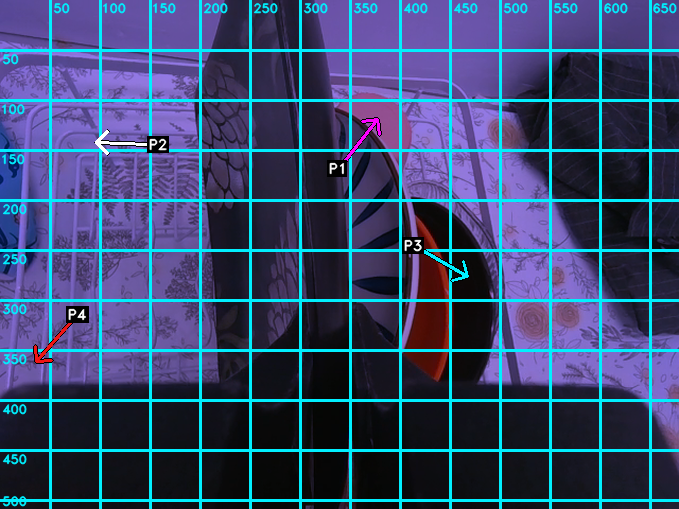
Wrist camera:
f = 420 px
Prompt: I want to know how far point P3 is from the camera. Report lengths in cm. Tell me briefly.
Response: The distance between the lens and point P3 is 23.5 cm.

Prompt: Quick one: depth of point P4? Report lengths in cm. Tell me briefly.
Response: From the lens, point P4 is about 30.4 cm away.

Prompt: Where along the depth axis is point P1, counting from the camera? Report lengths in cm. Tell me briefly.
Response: Looking through the camera, point P1 is about 26.6 cm away.

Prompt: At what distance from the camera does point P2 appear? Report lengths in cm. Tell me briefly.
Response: The estimated depth of point P2 from the camera is 35.3 cm.

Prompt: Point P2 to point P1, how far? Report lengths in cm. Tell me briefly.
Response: Point P2 and point P1 sit about 24.9 cm from each other.

